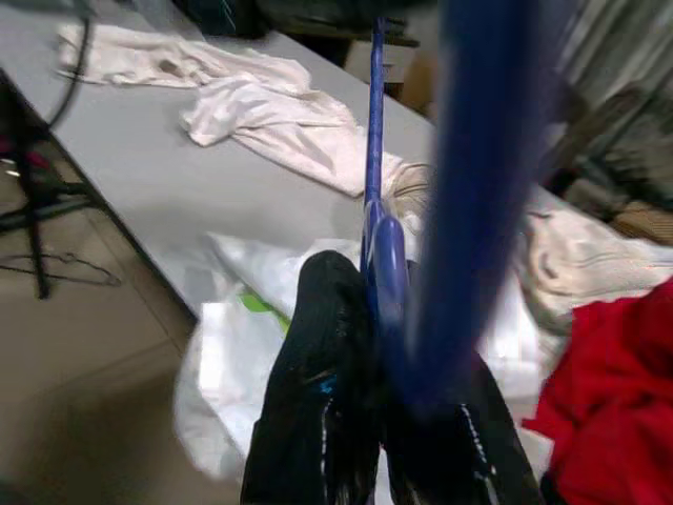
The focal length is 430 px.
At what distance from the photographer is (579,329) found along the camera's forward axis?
0.28m

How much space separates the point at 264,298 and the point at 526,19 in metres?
0.26

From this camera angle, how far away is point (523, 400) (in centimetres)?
22.6

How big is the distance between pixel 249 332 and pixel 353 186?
0.959ft

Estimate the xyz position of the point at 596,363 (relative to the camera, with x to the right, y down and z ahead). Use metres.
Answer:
(0.150, 0.066, 0.241)

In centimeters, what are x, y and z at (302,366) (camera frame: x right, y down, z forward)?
(-0.5, 1.8, 6.3)

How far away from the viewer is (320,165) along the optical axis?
54.8cm

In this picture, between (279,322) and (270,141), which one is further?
(270,141)

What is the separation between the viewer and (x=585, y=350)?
0.827 feet

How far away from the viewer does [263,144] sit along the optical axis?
0.55 meters

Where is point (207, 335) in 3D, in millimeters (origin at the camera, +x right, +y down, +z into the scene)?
(-85, 58, 282)

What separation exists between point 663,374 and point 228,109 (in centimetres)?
51.5

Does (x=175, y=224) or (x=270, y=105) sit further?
(x=270, y=105)

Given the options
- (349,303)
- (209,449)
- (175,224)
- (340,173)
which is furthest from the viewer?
(340,173)

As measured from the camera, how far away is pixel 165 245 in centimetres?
36.8

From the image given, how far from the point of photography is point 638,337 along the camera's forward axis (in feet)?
0.79

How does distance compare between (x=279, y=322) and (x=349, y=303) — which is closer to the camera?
(x=349, y=303)

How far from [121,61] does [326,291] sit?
671 millimetres

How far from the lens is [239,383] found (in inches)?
10.39

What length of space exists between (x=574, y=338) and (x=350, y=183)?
1.062 feet

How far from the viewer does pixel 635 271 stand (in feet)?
1.27

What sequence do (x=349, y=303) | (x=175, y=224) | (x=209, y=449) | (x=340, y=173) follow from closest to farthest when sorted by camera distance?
(x=349, y=303) < (x=209, y=449) < (x=175, y=224) < (x=340, y=173)

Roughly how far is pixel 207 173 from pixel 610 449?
430 mm
